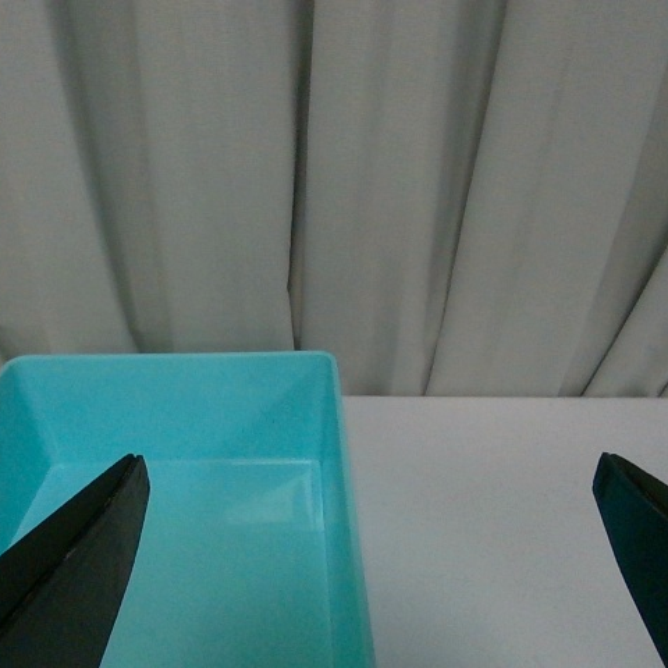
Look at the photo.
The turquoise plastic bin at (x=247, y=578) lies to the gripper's left.
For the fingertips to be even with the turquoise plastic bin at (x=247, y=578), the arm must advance 160 mm.
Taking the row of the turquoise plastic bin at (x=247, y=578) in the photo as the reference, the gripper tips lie above it.
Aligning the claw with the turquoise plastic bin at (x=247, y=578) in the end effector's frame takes 52 mm to the left and 247 mm down.
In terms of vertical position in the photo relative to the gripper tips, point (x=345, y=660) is further down.
